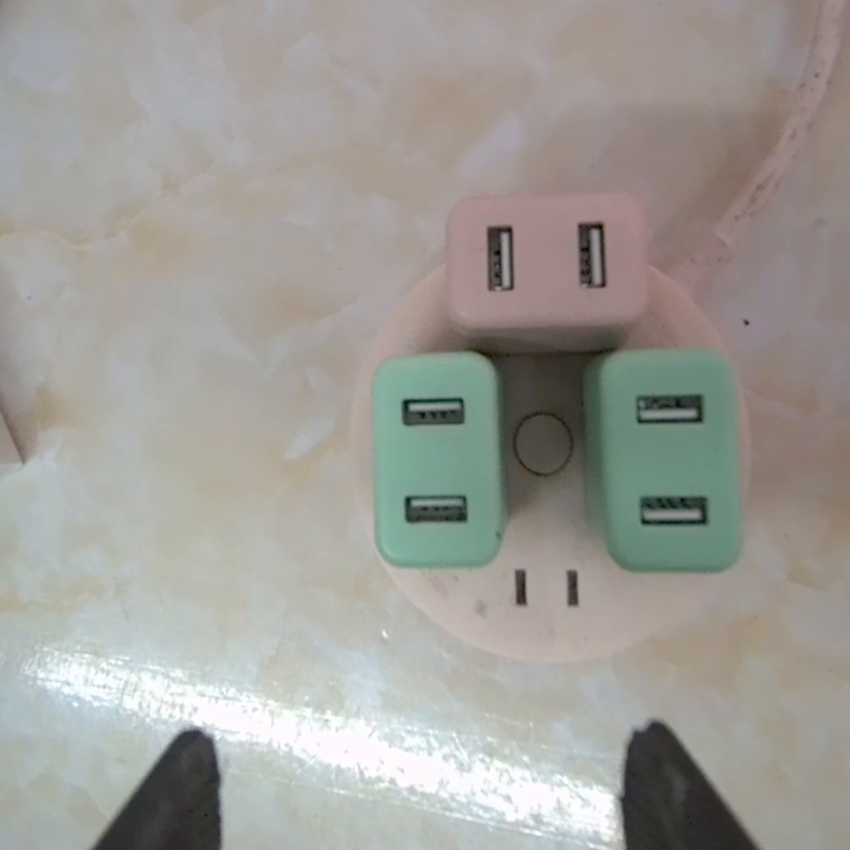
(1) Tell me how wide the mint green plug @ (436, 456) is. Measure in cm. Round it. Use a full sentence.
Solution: The real-world width of the mint green plug @ (436, 456) is close to 3 centimetres.
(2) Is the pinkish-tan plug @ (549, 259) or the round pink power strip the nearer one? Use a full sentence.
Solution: Of the pinkish-tan plug @ (549, 259) and the round pink power strip, nearest the camera position is the pinkish-tan plug.
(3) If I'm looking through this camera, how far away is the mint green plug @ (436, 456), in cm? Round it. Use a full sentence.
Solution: The image puts the mint green plug @ (436, 456) at a depth of 16 centimetres.
